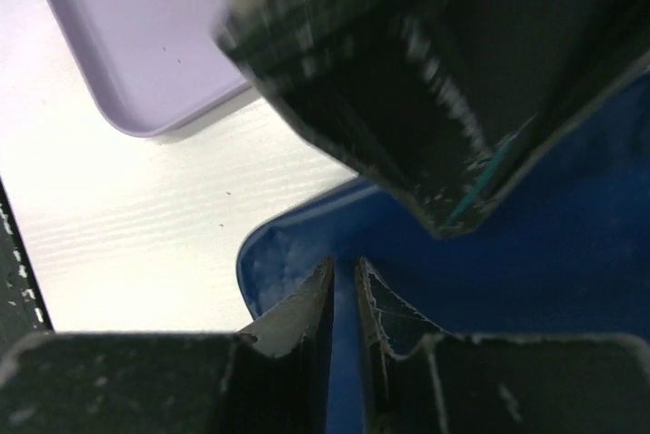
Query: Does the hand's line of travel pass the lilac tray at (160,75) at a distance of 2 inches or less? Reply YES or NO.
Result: NO.
